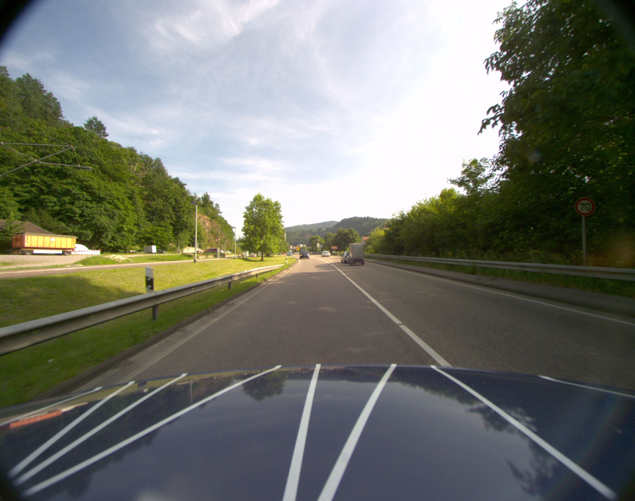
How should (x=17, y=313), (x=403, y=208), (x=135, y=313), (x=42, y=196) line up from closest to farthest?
(x=135, y=313)
(x=17, y=313)
(x=403, y=208)
(x=42, y=196)

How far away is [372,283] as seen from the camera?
36.3ft

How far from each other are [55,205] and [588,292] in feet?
261

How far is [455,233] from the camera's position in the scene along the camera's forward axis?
15.1 m

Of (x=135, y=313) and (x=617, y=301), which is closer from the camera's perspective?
(x=135, y=313)

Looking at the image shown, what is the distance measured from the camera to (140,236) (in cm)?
6596

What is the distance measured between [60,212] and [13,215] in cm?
1852

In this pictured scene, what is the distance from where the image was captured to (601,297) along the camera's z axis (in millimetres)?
6122

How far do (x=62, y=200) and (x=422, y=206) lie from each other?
7318 centimetres

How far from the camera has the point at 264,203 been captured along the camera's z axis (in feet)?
125

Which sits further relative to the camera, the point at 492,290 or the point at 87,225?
the point at 87,225

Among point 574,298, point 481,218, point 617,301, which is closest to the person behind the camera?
point 617,301

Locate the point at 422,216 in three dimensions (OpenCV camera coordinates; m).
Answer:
(8.72, -3.05, 18.69)

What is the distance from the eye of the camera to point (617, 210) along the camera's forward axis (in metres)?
7.70

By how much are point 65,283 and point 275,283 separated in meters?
7.57

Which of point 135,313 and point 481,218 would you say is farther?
point 481,218

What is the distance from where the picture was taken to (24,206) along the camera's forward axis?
4920 centimetres

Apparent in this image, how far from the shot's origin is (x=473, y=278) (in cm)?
1046

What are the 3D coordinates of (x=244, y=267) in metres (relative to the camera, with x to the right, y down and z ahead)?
(-7.73, 1.53, 23.33)

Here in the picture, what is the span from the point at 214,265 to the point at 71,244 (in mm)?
43448

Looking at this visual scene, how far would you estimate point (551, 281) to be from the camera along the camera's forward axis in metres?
7.53

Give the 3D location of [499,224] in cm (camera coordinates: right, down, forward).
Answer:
(858, -133, 1060)

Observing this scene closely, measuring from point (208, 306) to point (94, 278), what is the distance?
4.68 meters
